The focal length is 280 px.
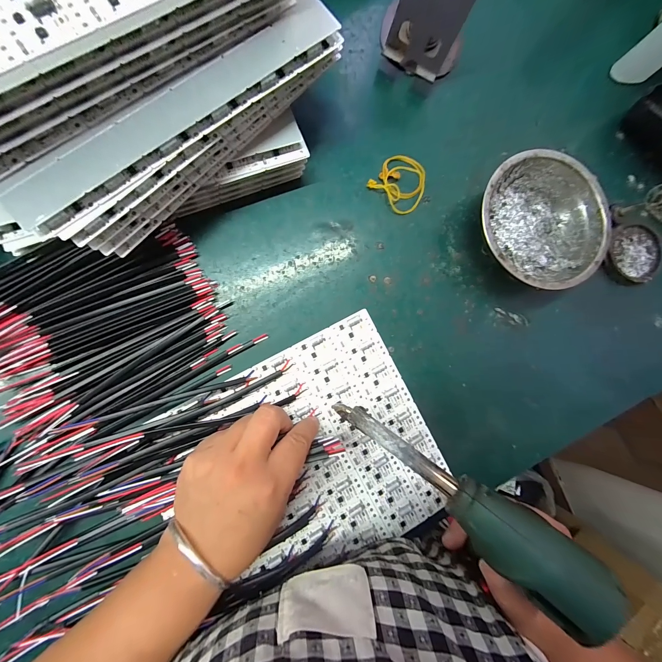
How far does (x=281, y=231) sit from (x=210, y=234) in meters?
0.06

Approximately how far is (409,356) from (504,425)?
12.2 centimetres

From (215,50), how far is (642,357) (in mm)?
492

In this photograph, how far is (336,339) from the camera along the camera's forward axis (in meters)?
0.27

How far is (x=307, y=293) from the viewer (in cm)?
26.4

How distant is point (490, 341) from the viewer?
29.1 cm

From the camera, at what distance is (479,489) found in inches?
6.92

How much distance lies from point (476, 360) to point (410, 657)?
0.23 meters

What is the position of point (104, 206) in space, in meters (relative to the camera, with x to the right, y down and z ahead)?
(-0.144, -0.079, 0.178)

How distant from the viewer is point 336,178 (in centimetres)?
27.3

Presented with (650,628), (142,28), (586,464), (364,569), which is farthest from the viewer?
(586,464)

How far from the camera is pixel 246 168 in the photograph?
0.759 feet

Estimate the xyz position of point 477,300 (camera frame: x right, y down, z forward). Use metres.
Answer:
(0.150, -0.031, 0.288)

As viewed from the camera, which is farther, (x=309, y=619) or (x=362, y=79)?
(x=362, y=79)

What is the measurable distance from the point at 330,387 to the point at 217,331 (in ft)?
0.38

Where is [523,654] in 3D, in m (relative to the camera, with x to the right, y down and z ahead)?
(0.112, 0.189, 0.164)

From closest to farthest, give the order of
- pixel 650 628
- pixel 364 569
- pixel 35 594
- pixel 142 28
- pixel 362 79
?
pixel 142 28 < pixel 364 569 < pixel 35 594 < pixel 362 79 < pixel 650 628

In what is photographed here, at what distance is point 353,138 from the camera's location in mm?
283

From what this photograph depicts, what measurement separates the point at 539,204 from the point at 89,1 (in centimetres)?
36.8

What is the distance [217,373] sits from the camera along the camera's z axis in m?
0.25

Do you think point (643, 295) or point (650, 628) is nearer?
point (643, 295)

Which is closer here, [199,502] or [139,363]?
[199,502]

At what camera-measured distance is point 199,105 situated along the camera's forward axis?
18.0cm
